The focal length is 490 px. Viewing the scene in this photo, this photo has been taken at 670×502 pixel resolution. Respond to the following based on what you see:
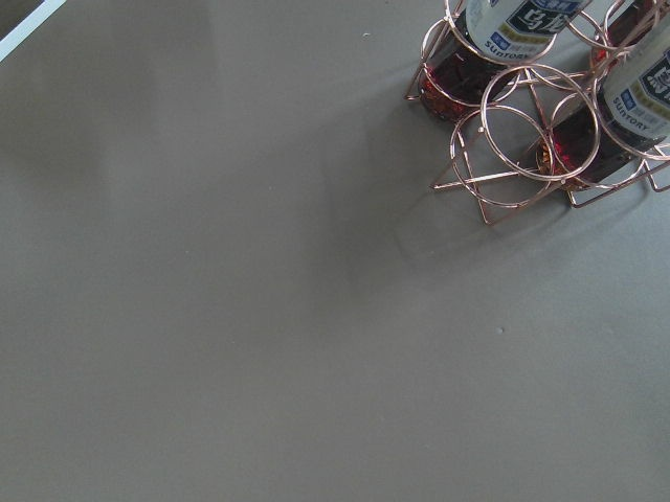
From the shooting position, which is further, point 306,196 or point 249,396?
point 306,196

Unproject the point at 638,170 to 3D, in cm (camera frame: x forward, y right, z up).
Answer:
(45.7, 28.5, 7.8)

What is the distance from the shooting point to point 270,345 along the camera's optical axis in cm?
38.4

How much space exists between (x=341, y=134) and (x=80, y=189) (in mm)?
223

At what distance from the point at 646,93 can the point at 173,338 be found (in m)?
0.375

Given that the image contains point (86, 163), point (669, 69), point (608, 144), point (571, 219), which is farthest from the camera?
point (571, 219)

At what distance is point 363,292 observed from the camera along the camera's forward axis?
15.89 inches

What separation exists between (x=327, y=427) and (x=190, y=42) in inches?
13.83

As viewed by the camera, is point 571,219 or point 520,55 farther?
point 571,219

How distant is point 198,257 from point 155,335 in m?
0.068

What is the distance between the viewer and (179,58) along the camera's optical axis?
431 millimetres

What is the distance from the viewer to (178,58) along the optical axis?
43.0 cm

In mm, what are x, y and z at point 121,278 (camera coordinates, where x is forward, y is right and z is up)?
(382, -167, -19)

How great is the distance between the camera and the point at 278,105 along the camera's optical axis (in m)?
0.432

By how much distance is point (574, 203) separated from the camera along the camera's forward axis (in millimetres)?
444

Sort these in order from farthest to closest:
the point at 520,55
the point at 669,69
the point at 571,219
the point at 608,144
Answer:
1. the point at 571,219
2. the point at 608,144
3. the point at 520,55
4. the point at 669,69

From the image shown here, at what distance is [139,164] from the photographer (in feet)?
1.325

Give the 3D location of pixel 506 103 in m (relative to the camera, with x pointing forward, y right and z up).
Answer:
(0.463, 0.162, 0.144)

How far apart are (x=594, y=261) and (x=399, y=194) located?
18.7cm

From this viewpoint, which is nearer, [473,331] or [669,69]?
[669,69]

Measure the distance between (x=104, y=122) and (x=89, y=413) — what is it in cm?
23.4

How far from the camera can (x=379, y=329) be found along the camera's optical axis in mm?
398

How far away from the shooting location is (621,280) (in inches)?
17.19
